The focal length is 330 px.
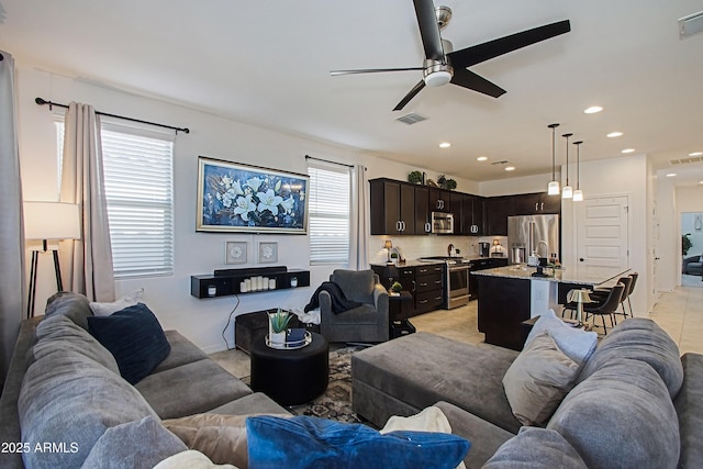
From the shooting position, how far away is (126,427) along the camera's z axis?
0.74 m

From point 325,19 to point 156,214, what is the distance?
2.68 meters

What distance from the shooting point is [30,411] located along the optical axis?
2.85ft

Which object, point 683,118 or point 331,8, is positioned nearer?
point 331,8

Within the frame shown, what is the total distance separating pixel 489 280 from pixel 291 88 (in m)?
3.28

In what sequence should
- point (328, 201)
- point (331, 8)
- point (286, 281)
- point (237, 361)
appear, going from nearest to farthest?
point (331, 8), point (237, 361), point (286, 281), point (328, 201)

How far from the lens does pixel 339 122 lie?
4.06 metres

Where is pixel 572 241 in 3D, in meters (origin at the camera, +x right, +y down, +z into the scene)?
(4.25, 0.13, 6.28)

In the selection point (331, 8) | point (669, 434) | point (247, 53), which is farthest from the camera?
point (247, 53)

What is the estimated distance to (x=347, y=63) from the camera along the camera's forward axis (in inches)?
106

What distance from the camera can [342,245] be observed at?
17.4 feet

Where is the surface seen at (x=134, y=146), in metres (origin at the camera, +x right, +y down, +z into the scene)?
(-2.25, -0.91, 3.39)

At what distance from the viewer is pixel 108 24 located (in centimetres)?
223

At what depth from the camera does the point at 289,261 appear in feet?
15.1

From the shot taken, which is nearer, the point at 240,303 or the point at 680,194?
the point at 240,303

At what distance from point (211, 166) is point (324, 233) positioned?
6.34 ft

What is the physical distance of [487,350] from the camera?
2410mm

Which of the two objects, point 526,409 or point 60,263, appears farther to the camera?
point 60,263

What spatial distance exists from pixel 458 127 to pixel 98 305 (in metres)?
4.24

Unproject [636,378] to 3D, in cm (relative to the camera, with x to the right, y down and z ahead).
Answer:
(93, 47, 107)

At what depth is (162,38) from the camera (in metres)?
2.38

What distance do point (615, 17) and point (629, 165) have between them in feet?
15.5

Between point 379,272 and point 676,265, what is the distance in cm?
836
